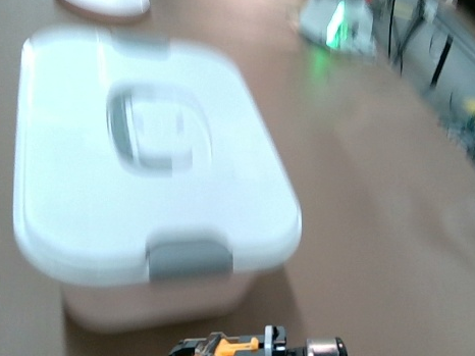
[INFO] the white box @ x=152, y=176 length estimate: 331 mm
